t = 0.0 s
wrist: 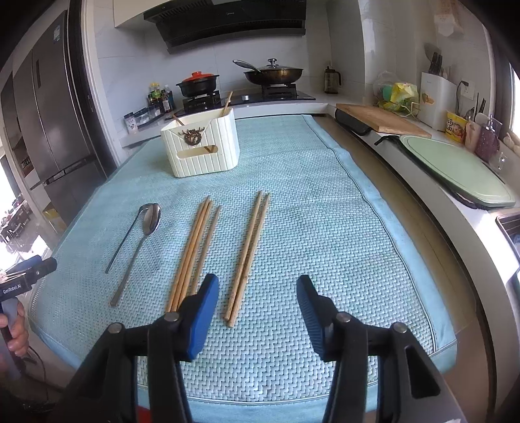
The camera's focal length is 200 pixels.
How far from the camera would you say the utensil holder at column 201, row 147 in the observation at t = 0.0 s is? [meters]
0.401 m from the camera.

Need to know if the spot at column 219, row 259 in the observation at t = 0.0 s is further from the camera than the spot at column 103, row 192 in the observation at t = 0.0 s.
no

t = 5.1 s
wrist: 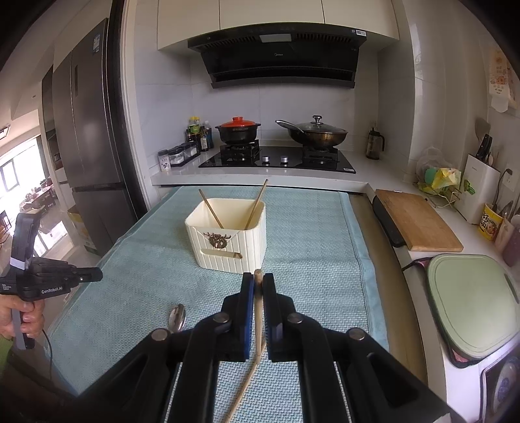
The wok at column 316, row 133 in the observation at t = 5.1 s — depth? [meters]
0.820 m or so.

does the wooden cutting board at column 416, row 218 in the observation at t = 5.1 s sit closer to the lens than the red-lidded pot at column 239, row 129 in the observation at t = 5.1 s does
yes

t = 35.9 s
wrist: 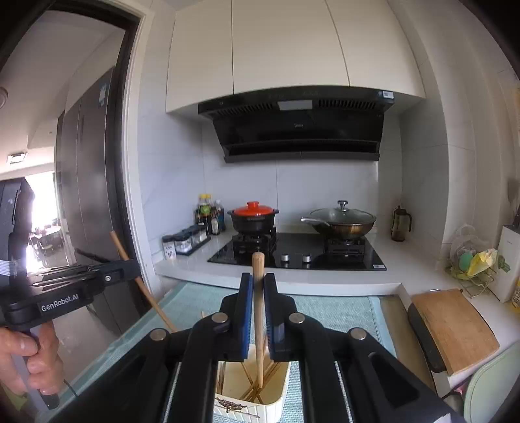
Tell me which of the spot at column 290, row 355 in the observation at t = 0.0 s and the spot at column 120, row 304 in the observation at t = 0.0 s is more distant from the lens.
The more distant is the spot at column 120, row 304 in the observation at t = 0.0 s.

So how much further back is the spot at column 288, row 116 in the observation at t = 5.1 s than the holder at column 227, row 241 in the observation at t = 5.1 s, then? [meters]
Around 0.748 m deeper.

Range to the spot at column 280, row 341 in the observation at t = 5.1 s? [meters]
About 0.066 m from the camera.

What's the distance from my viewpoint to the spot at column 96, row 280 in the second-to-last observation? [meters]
Looks like 0.223 m.

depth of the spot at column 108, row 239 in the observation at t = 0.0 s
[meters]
0.320 m from the camera.

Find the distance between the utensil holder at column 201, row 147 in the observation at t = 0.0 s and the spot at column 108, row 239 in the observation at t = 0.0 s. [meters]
Roughly 0.280 m.

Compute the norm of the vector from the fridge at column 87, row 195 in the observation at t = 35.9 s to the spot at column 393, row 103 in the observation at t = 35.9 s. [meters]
That's roughly 1.592 m.

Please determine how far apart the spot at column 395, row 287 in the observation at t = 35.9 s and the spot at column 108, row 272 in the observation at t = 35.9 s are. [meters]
It's about 0.767 m.

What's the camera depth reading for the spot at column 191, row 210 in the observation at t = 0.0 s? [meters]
About 0.348 m.

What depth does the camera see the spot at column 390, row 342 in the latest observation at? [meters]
Its depth is about 0.385 m.

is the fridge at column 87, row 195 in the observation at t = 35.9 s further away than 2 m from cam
no

